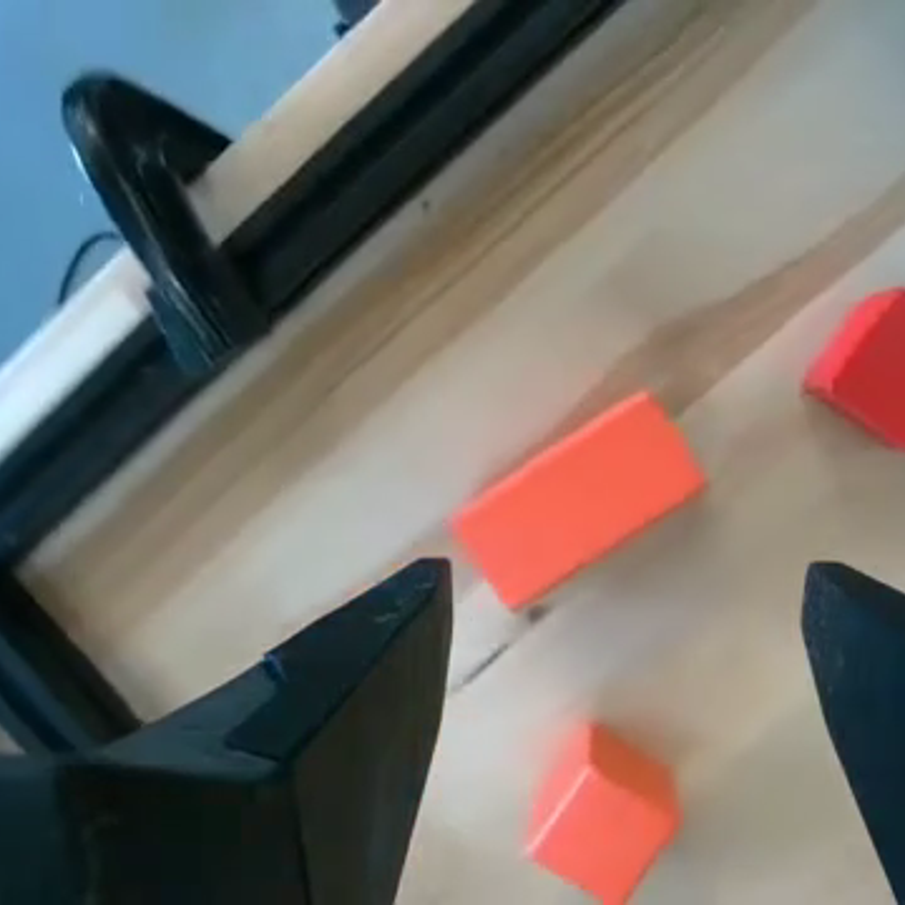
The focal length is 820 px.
Suppose someone rolled the red cube @ (898, 368) directly at the orange-red cube @ (602, 803). Would it head toward the right or left of the photo?
a: left
b: right
Answer:
a
Which side of the orange-red cube @ (602, 803) do I nudge, right or left, so it ends up farther from the middle of the image?
a: right
b: left
Answer:
b
Pulling the red cube @ (898, 368) toward the side edge of the photo it's closest to: right or left?
a: right
b: left
Answer:
a
A curtain is lowered over the photo from its top edge. Which of the red cube @ (898, 368) or the orange-red cube @ (602, 803) gets covered first?
a: the orange-red cube
b: the red cube
Answer:
b
